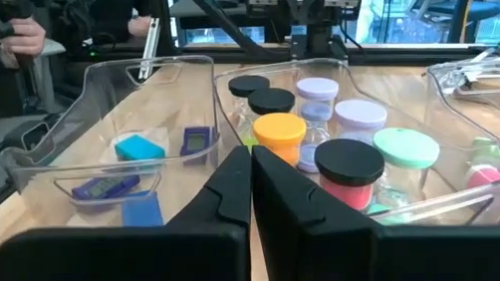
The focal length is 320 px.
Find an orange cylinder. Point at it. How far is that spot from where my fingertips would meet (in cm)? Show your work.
Where the fingertips would meet: at (255, 157), depth ≈ 10.9 cm
Orange cylinder: at (279, 127), depth ≈ 26.3 cm
Forward = object depth - fingertip depth = 26.3 - 10.9 = 15.4 cm
Right of the fingertips ≈ 3.4 cm
Down from the fingertips ≈ 0.1 cm
Total distance = √(forward² + right² + down²) = √(15.4² + 3.4² + 0.1²) = 15.8 cm
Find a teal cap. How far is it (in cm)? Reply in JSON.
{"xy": [409, 149], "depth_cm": 23.0}
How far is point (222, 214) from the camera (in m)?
0.06
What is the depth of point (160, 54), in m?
0.78
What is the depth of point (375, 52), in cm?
72.9
